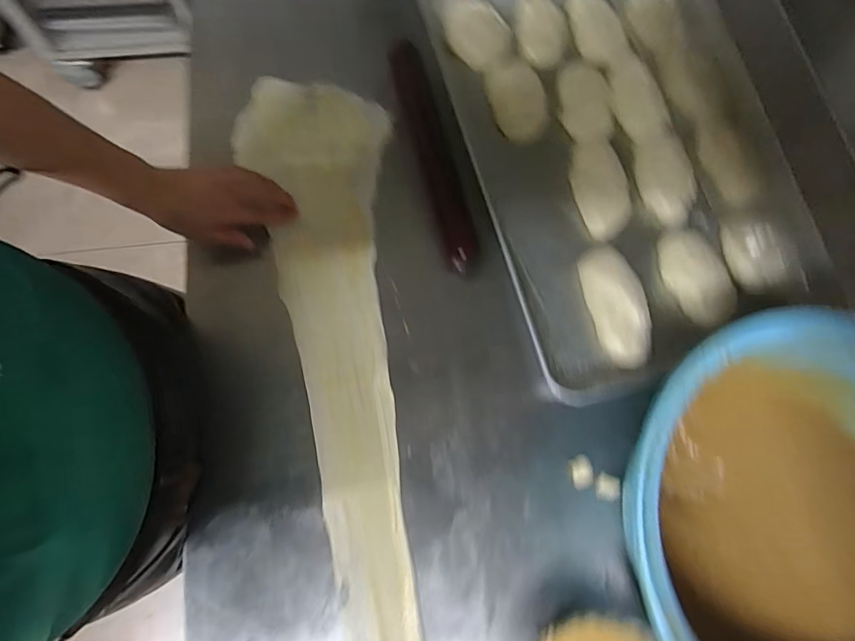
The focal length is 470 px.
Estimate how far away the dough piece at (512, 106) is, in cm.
62.5
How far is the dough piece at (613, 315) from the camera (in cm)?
54.6
